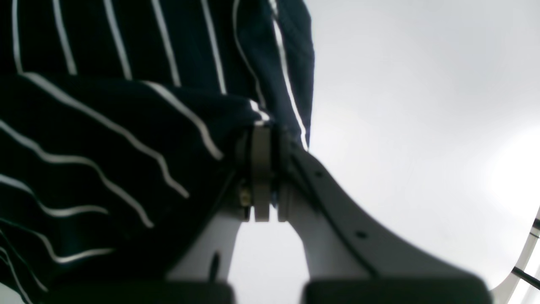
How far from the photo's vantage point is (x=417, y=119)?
203 mm

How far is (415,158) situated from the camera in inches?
8.36

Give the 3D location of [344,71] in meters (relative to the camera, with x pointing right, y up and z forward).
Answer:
(0.056, 0.061, 0.174)

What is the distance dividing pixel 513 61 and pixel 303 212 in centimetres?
29.0

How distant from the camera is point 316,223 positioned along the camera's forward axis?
0.234 feet

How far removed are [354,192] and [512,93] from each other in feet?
0.657

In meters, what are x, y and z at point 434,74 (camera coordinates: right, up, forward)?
(0.141, 0.067, 0.198)

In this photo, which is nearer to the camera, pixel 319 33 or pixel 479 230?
pixel 319 33

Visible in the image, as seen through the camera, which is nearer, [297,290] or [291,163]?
[291,163]

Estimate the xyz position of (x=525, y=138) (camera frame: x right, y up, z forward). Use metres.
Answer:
(0.283, 0.015, 0.253)

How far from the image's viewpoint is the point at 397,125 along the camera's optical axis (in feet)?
0.651

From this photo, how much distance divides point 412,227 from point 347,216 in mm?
216

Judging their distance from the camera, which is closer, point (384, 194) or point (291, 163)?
point (291, 163)

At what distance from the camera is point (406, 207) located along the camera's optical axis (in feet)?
0.732

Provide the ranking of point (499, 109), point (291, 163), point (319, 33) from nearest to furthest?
point (291, 163), point (319, 33), point (499, 109)

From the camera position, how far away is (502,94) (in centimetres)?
22.7

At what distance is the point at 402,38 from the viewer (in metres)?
0.182

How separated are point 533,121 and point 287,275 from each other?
1.038ft

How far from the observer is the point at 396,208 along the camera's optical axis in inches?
8.67

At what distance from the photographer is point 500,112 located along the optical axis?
232 mm

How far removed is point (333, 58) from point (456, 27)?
0.121m

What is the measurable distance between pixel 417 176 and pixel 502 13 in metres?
0.167

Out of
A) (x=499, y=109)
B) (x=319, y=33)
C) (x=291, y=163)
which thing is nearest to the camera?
(x=291, y=163)
